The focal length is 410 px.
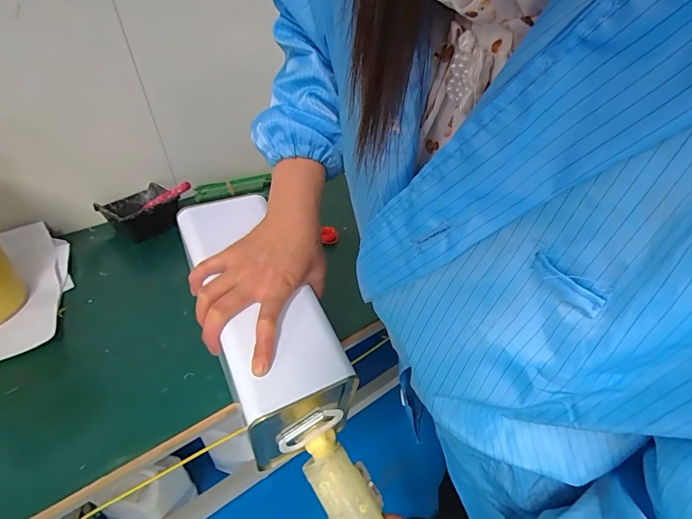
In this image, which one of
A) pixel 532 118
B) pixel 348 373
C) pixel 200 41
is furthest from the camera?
pixel 200 41

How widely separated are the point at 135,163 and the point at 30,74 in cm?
25.8

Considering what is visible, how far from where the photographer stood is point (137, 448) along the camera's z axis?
474mm

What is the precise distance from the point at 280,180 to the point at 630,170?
34.2cm

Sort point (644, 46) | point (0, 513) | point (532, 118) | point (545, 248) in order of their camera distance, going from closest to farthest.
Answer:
point (644, 46)
point (532, 118)
point (545, 248)
point (0, 513)

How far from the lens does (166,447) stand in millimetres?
479

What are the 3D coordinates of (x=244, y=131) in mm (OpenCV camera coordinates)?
(-266, -342, 1120)

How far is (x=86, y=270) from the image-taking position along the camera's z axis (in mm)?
768

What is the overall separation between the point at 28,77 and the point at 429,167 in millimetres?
914

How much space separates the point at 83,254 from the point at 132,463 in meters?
0.485

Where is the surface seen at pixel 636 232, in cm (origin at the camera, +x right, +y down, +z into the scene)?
(10.0, -0.9, 13.0)

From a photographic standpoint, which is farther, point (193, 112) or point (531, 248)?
point (193, 112)

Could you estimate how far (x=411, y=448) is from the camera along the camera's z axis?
3.889ft

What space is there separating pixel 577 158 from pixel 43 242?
929mm

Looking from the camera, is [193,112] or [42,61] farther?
[193,112]

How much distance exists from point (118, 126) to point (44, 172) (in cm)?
20.5

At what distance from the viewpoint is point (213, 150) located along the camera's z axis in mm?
1056

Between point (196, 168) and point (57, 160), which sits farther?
point (196, 168)

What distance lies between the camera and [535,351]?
15.8cm

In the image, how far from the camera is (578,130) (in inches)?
5.24

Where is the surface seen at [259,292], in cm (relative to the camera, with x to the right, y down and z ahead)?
(-8.2, 3.2, 40.6)

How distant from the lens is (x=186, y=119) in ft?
3.215

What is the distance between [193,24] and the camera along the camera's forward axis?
0.946 metres
